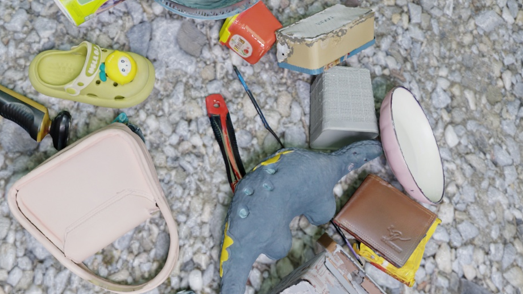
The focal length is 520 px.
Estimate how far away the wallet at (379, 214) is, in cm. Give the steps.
Endpoints: (351, 196), (419, 243)
Physical size ≈ 12.5 cm
Apparent size = √((419 − 351)² + (243 − 196)²) = 83 px
Distance from the camera = focal length × physical size / apparent size = 520 × 12.5 / 83 = 78.3 cm
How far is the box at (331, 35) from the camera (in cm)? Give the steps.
Endpoints: (277, 61), (374, 18)
Physical size ≈ 17.0 cm
Apparent size = √((374 − 277)² + (61 − 18)²) = 106 px
Distance from the camera = focal length × physical size / apparent size = 520 × 17.0 / 106 = 83.4 cm
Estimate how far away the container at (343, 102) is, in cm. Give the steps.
Endpoints: (338, 65), (338, 148)
Physical size ≈ 13.3 cm
Apparent size = 148 − 65 = 83 px
Distance from the camera = focal length × physical size / apparent size = 520 × 13.3 / 83 = 83.3 cm
